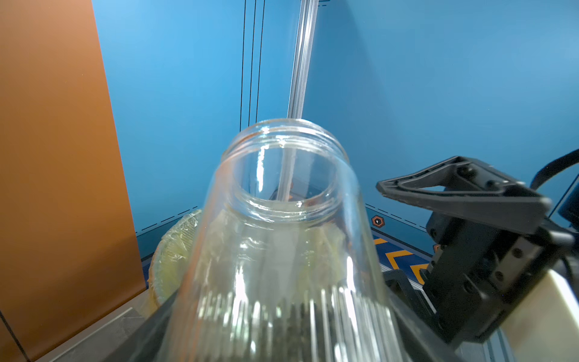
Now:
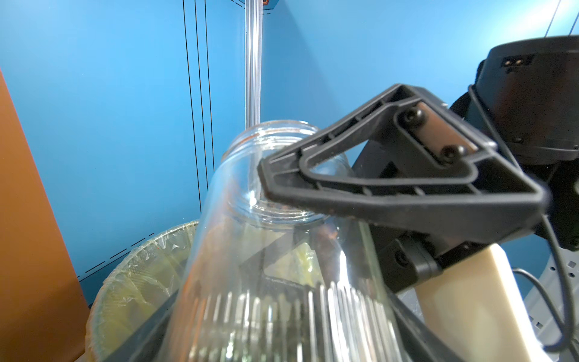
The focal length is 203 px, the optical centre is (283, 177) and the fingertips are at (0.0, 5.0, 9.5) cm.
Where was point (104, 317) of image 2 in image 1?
[162, 266]
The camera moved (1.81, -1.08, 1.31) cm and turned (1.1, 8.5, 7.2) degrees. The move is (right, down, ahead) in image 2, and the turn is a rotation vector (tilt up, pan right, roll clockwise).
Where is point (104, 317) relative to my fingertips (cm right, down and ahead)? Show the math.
Same point in image 1: (162, 266)
Lens distortion: small
Corrected for the turn = (162, 266) rotated by (-1.1, -8.5, -7.2) degrees = (130, 299)
Parallax in x = 130 - 104 = 26 px
Pixels from centre = 130 - 283 = -153 px
Depth = (focal length · move right - pixels from centre · move ahead) / parallax = (203 · 1.81 - (-153) · 1.31) / 26 = (367.43 - (-200.43)) / 26 = 567.86 / 26 = 21.8 cm
Right of the camera ≈ -19.3 cm
Down from the camera ≈ 14.2 cm
From the fingertips = (right, down, depth) - fingertips = (-19.3, 14.2, 21.8) - (0.0, 5.0, 9.5) = (-19.3, 9.2, 12.3) cm
If I closed now, would that point be between the fingertips? no
